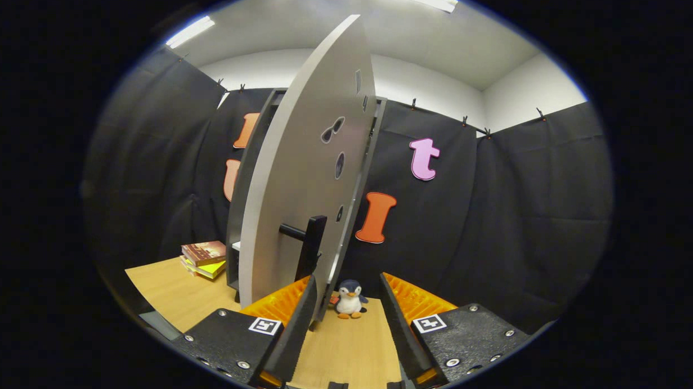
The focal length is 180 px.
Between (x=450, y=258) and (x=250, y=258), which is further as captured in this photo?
(x=450, y=258)

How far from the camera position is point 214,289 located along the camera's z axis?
50.6cm

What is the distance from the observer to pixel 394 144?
83.4 cm

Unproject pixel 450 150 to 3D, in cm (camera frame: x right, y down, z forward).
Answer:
(52.9, -26.1, 80.9)

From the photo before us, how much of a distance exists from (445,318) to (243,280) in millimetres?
177

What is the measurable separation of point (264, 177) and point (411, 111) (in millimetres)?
958

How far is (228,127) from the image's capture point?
89.1cm

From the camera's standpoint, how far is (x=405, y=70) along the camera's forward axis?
117.7 centimetres

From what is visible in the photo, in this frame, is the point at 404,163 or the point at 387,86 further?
the point at 387,86

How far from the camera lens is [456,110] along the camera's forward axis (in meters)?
1.146

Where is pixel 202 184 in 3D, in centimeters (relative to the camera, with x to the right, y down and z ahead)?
(-90.3, -7.8, 89.5)

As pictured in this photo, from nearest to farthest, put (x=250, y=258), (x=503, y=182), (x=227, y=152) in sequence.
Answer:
(x=250, y=258) < (x=503, y=182) < (x=227, y=152)

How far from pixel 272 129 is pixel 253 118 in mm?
970

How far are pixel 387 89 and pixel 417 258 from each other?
135.2cm

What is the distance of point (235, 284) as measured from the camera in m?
0.486

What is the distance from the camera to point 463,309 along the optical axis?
6.4 centimetres

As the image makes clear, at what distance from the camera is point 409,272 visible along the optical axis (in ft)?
2.674

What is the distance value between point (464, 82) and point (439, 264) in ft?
5.974

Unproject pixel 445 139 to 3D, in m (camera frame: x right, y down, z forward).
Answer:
(0.507, -0.329, 0.811)

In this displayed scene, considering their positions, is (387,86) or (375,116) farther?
(387,86)

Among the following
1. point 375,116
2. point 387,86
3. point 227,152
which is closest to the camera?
point 375,116

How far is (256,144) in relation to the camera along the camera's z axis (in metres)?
0.503

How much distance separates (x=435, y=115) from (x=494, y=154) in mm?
402
